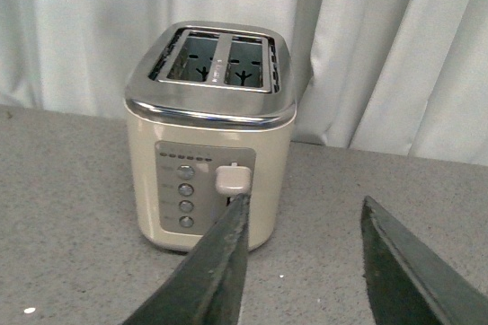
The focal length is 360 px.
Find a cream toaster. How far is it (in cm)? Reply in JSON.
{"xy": [197, 108], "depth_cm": 28.7}
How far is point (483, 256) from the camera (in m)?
0.438
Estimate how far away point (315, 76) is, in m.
0.517
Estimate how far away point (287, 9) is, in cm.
49.3
